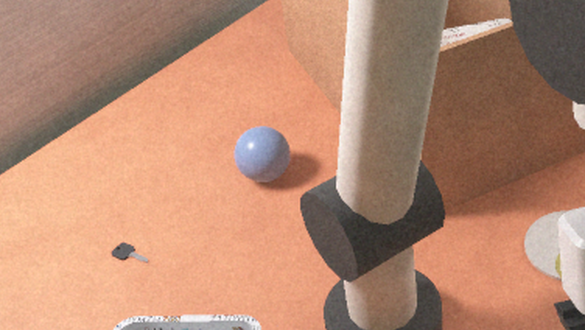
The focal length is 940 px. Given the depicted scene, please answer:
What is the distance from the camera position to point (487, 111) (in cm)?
100.0

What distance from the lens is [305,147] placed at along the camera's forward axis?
46.65 inches

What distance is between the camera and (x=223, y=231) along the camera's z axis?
3.582ft

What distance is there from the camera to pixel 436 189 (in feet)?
2.70

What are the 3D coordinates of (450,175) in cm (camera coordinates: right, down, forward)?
(17.5, 1.2, 103.5)

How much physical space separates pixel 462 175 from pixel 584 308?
1.686 feet

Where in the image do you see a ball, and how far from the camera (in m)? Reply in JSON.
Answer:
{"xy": [262, 154], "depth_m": 1.100}

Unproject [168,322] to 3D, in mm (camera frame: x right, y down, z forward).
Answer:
(-119, 154, 947)

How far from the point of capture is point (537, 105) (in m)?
1.03

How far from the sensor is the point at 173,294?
102.9cm

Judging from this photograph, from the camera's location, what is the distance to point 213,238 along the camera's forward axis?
3.558ft

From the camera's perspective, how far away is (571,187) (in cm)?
106.6
